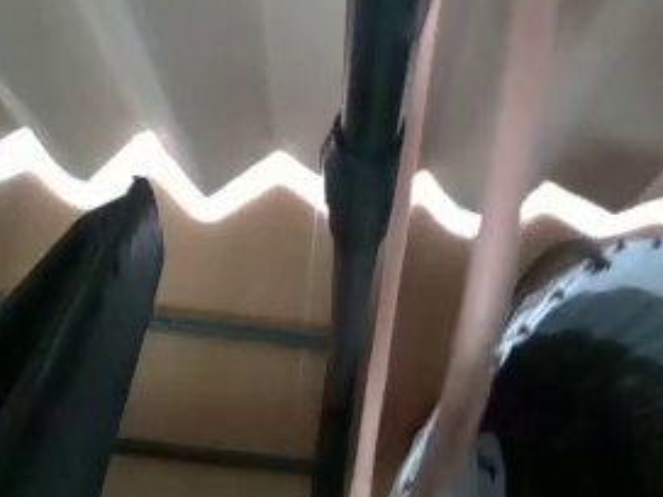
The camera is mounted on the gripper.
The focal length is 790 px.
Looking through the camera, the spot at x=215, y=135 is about 0.973m away.
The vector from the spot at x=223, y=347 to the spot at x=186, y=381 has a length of 0.061m.
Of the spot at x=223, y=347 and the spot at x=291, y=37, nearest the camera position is the spot at x=291, y=37.
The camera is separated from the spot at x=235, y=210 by 1.061m.
